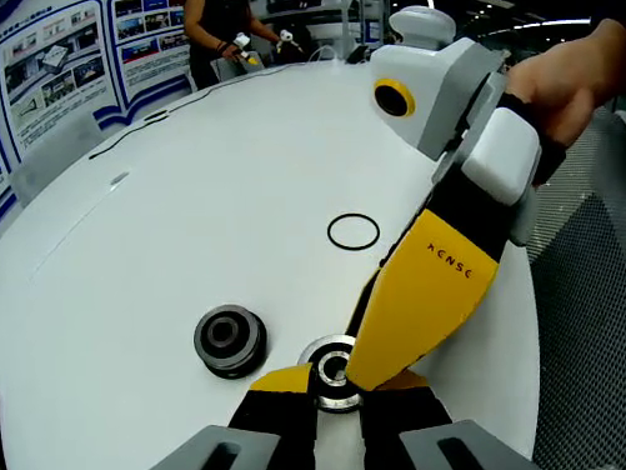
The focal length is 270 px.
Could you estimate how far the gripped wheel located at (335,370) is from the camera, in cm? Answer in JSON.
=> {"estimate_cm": 12.3}
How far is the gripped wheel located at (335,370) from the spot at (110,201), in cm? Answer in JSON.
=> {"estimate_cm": 41.6}
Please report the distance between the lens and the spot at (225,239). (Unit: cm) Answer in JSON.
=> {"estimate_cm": 23.1}
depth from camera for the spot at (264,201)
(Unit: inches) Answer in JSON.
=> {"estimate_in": 10.5}
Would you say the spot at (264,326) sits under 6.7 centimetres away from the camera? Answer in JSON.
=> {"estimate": false}
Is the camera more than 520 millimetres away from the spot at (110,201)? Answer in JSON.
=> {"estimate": false}
